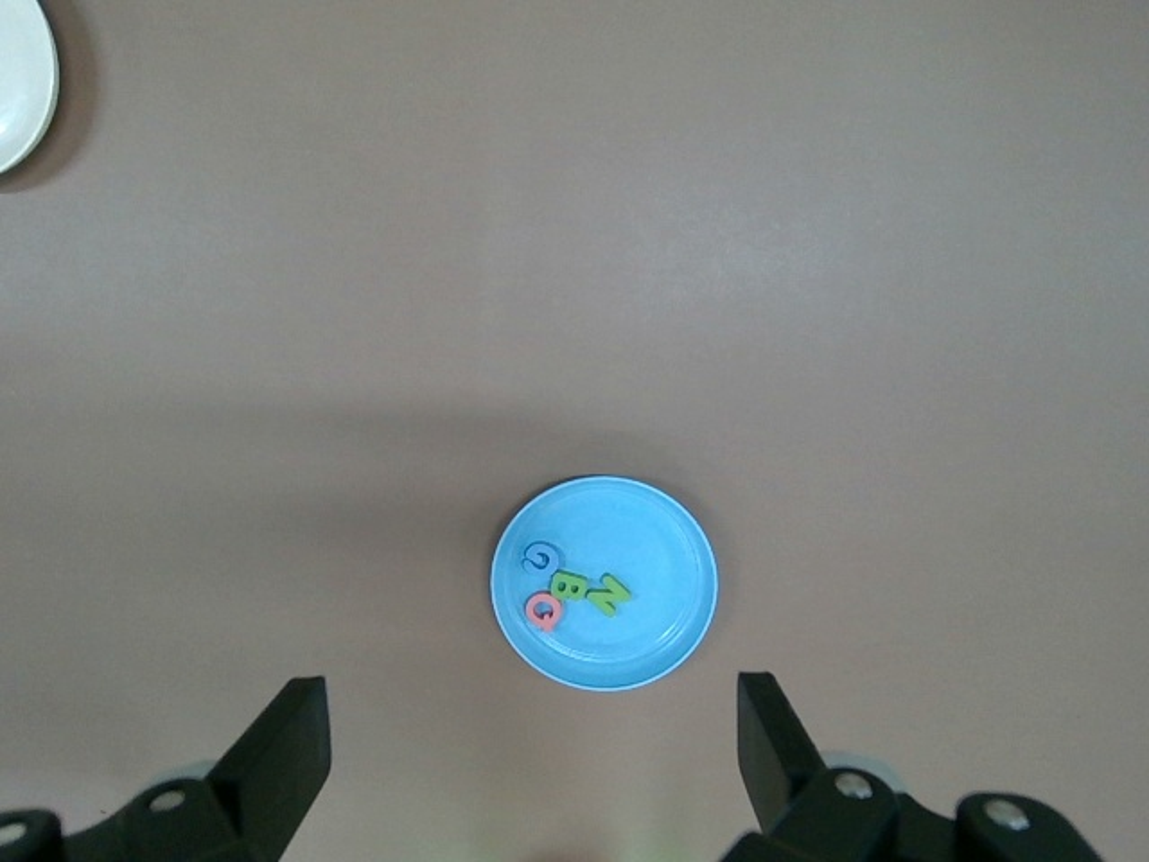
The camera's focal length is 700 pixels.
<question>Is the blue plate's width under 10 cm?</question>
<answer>no</answer>
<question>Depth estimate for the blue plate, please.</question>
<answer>62 cm</answer>
